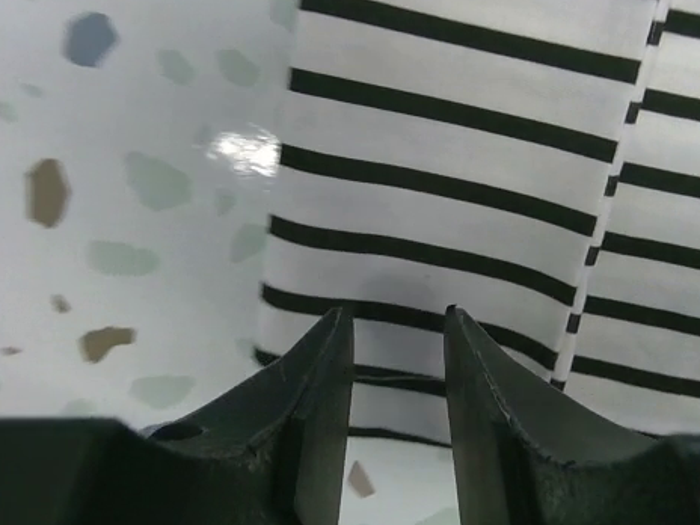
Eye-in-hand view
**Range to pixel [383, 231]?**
16.4 cm

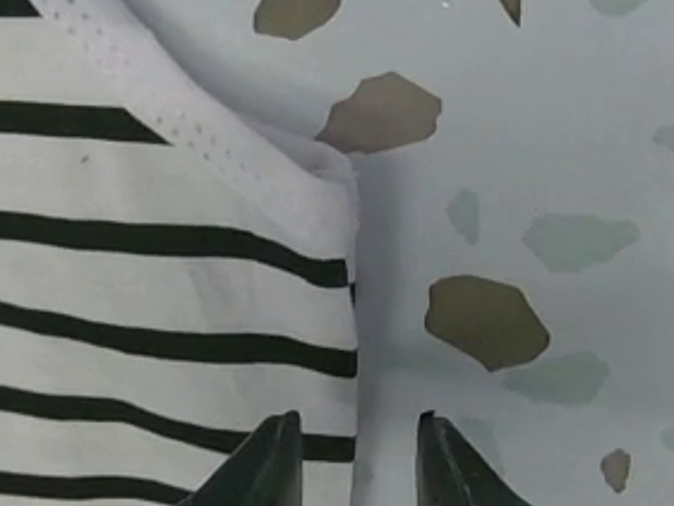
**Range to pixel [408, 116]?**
14.8 cm

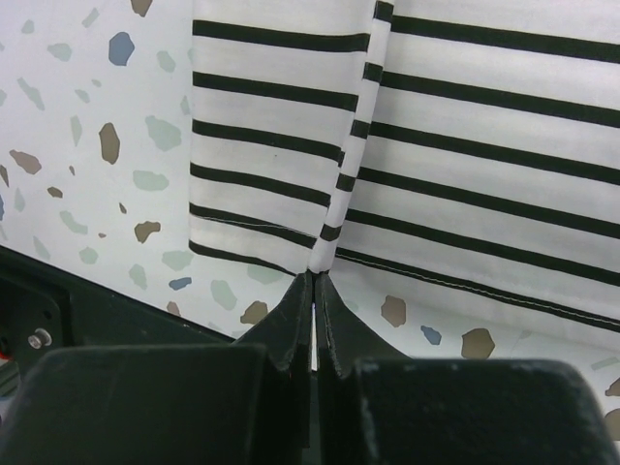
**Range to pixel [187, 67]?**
16.4 cm

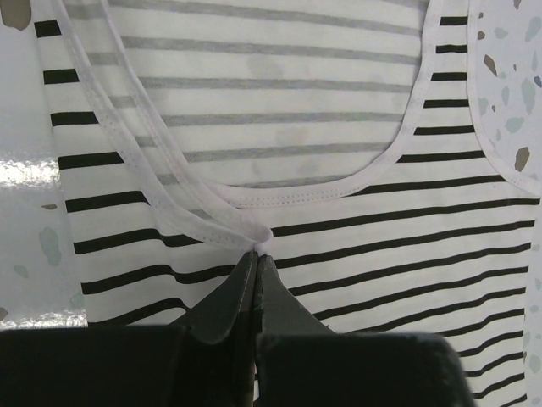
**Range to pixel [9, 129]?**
14.0 cm

